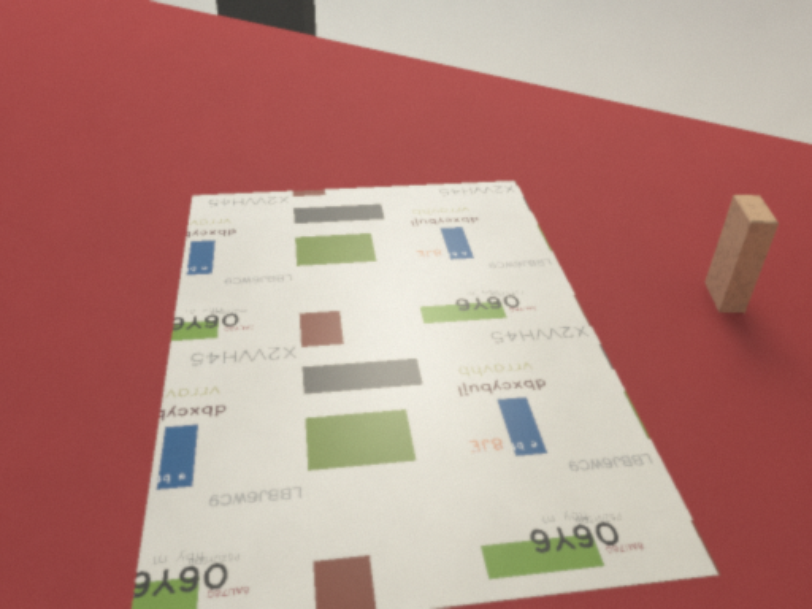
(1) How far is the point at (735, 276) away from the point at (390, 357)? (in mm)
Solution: About 180 millimeters
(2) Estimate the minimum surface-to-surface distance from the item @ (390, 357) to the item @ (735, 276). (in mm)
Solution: About 71 millimeters
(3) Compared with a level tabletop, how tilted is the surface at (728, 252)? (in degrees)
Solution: About 90 deg
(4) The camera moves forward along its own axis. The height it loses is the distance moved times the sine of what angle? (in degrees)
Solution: About 38 deg
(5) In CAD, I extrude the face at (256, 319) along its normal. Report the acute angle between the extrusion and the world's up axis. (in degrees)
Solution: About 0 deg
